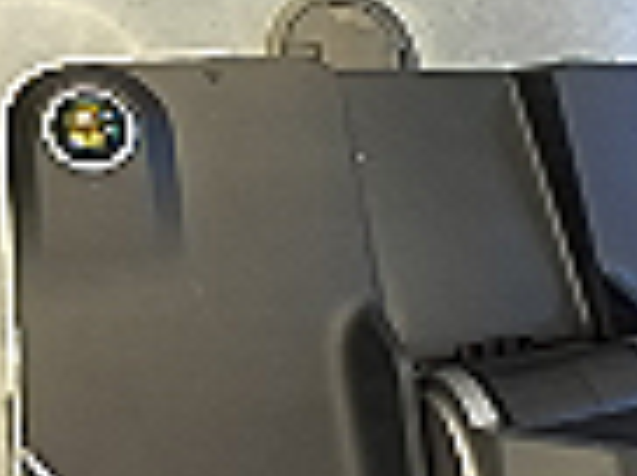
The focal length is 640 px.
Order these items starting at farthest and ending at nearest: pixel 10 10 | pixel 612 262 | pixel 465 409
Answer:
pixel 10 10
pixel 612 262
pixel 465 409

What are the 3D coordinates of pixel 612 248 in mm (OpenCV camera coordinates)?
(243, 8, 500)

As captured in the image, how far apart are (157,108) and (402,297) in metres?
0.22

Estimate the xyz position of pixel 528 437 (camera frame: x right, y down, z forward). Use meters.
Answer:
(0.111, 0.105, 0.320)

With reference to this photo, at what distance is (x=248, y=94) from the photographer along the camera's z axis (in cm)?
46.5

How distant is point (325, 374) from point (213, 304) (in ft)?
0.28

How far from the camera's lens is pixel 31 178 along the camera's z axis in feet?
1.37

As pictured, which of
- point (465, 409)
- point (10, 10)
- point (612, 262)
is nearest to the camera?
point (465, 409)

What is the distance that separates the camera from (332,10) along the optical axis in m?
0.80

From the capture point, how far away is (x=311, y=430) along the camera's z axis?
0.41 m

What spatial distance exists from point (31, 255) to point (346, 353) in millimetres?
203

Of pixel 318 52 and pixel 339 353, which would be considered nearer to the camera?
pixel 339 353

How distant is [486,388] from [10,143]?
32.6 cm

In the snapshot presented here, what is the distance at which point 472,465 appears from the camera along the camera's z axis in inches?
13.52

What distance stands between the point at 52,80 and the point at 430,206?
0.28 m

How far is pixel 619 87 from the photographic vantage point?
543 mm

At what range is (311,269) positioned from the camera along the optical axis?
1.439 ft

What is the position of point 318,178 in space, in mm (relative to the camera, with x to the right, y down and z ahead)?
(1, -42, 458)

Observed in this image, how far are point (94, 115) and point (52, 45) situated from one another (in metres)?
0.35

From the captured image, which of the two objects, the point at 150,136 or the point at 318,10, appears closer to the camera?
the point at 150,136

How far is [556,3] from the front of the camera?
892 mm

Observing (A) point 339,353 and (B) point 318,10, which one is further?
(B) point 318,10

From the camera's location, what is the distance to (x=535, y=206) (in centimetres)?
53.2
